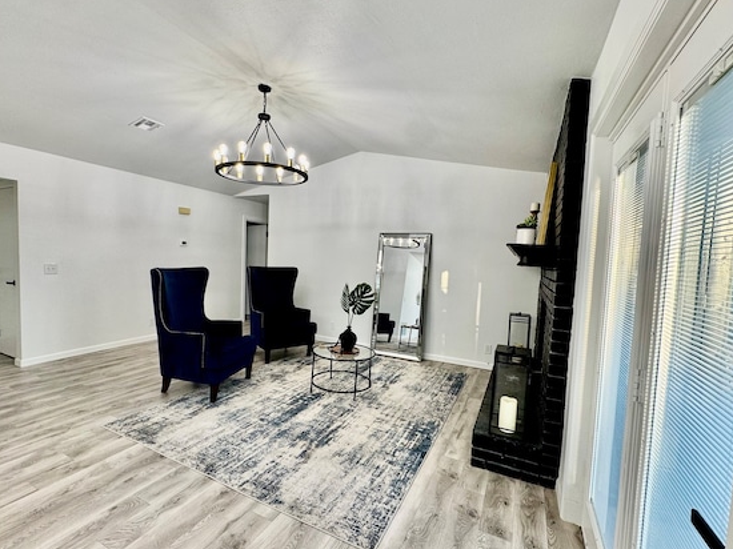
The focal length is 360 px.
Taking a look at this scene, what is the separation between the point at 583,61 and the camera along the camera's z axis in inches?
76.2

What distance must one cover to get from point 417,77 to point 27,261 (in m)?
4.43

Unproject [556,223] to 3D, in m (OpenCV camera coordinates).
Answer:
(1.28, -0.35, 2.52)

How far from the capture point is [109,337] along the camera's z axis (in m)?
4.65

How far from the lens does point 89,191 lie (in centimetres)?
432

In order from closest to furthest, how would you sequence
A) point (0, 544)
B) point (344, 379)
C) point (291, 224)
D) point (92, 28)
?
point (0, 544) → point (92, 28) → point (344, 379) → point (291, 224)

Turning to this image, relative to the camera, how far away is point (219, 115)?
3496 mm

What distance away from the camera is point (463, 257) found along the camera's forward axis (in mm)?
4627

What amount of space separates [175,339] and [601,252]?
3.29 metres

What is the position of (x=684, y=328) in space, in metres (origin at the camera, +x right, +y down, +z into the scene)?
(0.83, 0.14, 0.99)

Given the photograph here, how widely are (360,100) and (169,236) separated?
383 centimetres

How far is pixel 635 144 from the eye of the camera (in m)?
1.48

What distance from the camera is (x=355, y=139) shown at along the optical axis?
437 centimetres

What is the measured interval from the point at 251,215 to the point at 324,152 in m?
2.64

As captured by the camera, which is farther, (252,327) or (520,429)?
(252,327)

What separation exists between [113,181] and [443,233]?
4329 millimetres

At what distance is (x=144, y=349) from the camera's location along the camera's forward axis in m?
4.72

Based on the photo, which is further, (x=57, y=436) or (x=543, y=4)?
(x=57, y=436)

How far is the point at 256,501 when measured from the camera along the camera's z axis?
194 centimetres

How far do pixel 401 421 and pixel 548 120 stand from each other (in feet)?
8.48

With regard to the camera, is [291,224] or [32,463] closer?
[32,463]

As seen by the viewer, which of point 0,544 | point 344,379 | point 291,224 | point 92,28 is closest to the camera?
point 0,544

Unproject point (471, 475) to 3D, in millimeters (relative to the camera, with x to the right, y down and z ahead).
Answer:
(666, 1288, 2336)
